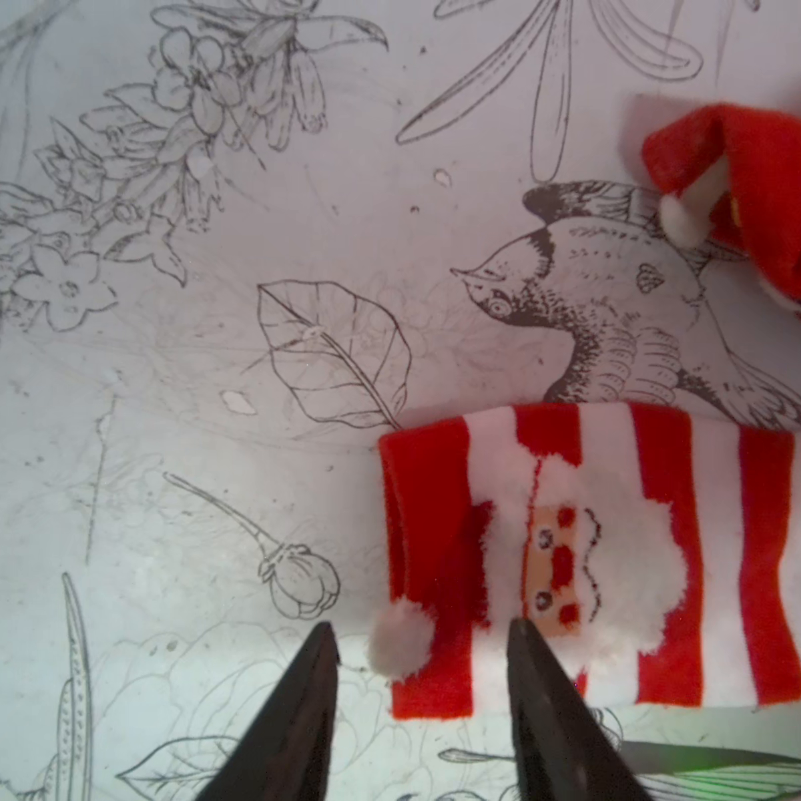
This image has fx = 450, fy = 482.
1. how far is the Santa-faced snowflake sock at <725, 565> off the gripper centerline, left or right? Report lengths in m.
0.085 m to the right.
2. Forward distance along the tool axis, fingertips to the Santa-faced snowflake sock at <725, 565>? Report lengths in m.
0.032 m.
